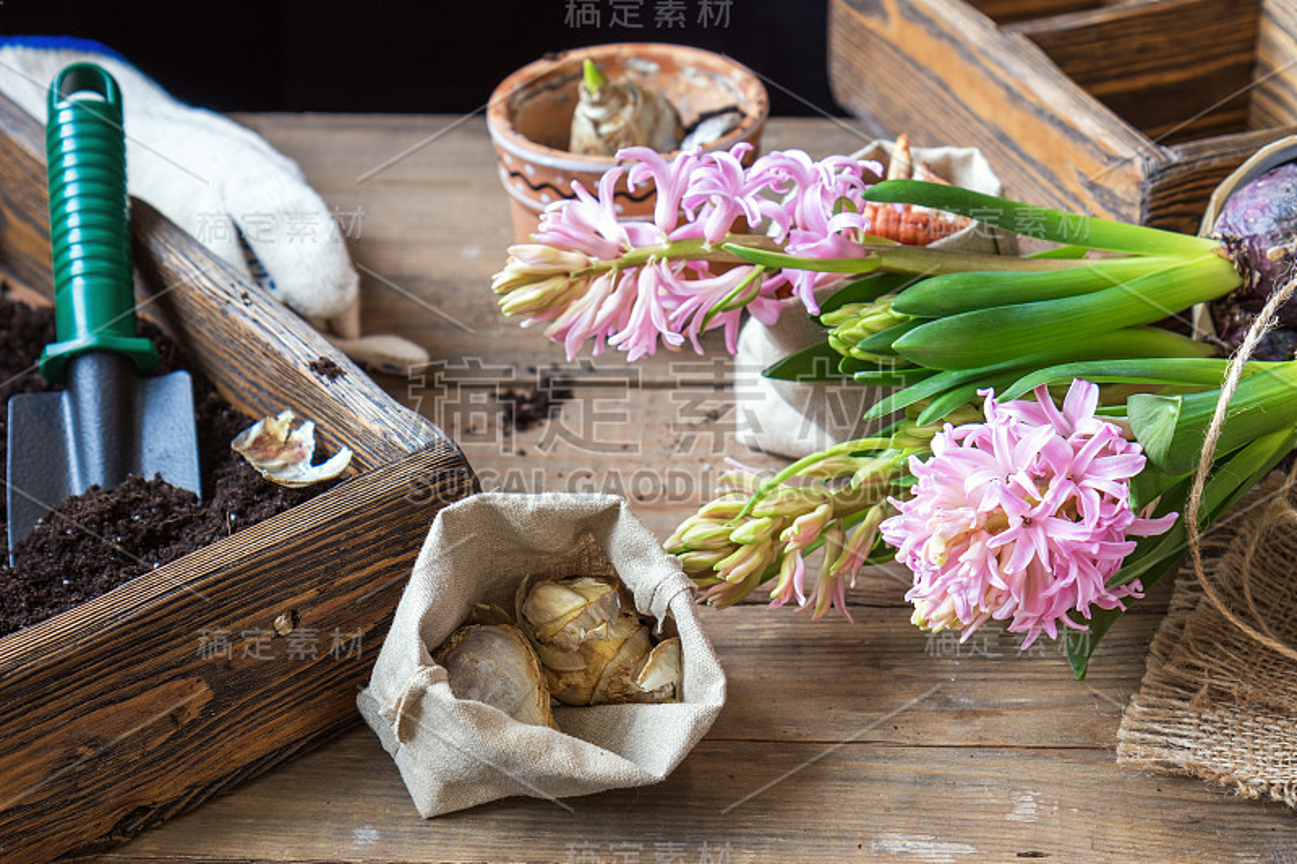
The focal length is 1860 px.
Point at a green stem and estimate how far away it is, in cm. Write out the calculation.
Position in the image: (900, 260)
Edges: (722, 247), (1091, 266)
Apparent size = sqrt((1091 - 722)^2 + (266 - 247)^2) = 369 px
Physical size: about 14.5 cm
Distance from the camera = focal length * physical size / apparent size = 1860 * 14.5 / 369 = 73.1 cm
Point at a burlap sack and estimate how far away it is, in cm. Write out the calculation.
Position in the image: (490, 736)
Edges: (402, 772), (659, 545)
Apparent size = sqrt((659 - 402)^2 + (772 - 545)^2) = 343 px
Physical size: about 12.6 cm
Distance from the camera = focal length * physical size / apparent size = 1860 * 12.6 / 343 = 68.3 cm
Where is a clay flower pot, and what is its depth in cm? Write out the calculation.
Position in the image: (555, 101)
Edges: (496, 153), (749, 72)
Apparent size = sqrt((749 - 496)^2 + (153 - 72)^2) = 266 px
Physical size: about 13.4 cm
Distance from the camera = focal length * physical size / apparent size = 1860 * 13.4 / 266 = 93.7 cm
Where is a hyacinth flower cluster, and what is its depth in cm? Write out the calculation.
Position in the image: (683, 248)
Edges: (501, 300), (881, 171)
Apparent size = sqrt((881 - 501)^2 + (300 - 171)^2) = 401 px
Physical size: about 15.4 cm
Distance from the camera = focal length * physical size / apparent size = 1860 * 15.4 / 401 = 71.4 cm
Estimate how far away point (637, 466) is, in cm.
84.8
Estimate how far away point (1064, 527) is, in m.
0.640
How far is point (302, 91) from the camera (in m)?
1.302
